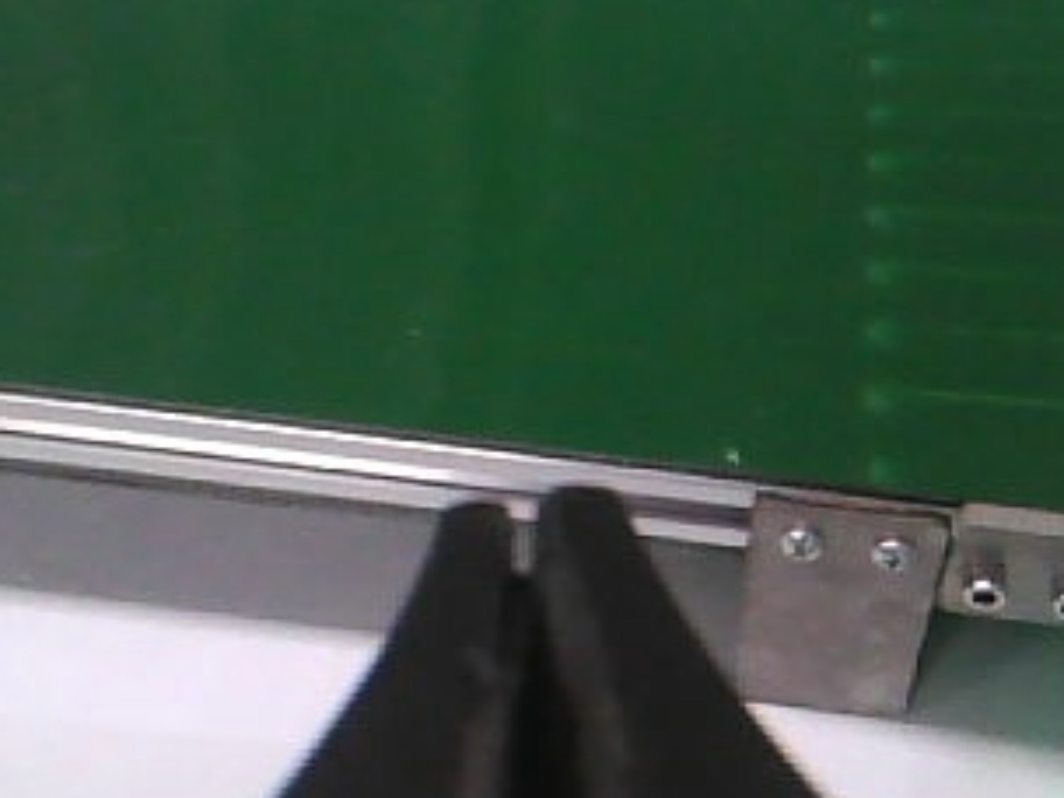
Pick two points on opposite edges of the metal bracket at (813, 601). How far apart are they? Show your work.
Real size ~ 3.3 cm
Endpoints: (745, 593), (929, 615)
Apparent size = sqrt((929 - 745)**2 + (615 - 593)**2) = 185 px
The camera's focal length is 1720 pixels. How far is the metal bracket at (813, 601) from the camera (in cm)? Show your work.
Depth = focal length * real size / apparent size = 1720 * 3.3 / 185 = 30.7 cm
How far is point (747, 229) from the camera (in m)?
0.334
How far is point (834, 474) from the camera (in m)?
0.294
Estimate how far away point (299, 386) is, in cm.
30.8
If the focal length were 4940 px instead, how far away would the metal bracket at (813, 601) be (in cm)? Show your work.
Depth = focal length * real size / apparent size = 4940 * 3.3 / 185 = 88.1 cm
